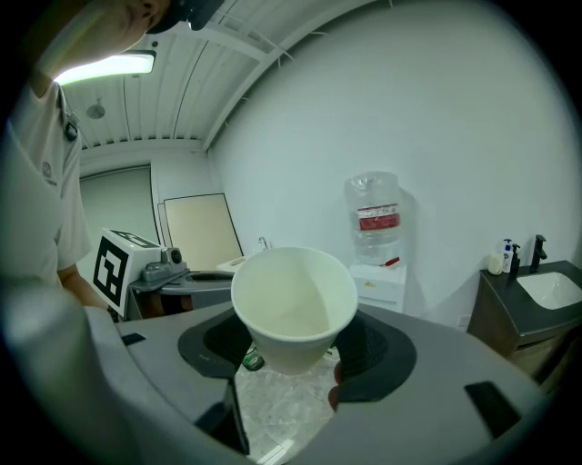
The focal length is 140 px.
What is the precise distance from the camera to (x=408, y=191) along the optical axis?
58.5cm

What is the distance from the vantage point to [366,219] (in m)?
0.551

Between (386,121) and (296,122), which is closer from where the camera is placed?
(386,121)

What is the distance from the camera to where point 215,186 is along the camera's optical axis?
2.115 metres

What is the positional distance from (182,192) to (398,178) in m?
2.593

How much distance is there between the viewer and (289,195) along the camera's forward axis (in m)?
1.151

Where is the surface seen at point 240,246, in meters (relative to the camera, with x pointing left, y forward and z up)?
(0.768, 1.966, -0.230)

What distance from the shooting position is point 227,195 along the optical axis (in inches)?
76.17

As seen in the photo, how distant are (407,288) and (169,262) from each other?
3.416ft

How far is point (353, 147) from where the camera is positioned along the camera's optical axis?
0.728 metres

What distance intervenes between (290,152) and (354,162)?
54.3 centimetres

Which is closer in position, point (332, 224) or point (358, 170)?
point (358, 170)

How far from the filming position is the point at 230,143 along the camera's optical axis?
1646 millimetres

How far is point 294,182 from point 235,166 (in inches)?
41.64

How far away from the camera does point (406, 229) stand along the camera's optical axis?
2.063 ft

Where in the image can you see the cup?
(294, 307)

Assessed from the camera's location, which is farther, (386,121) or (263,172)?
(263,172)

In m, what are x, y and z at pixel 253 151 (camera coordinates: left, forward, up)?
(0.426, 1.354, 0.878)
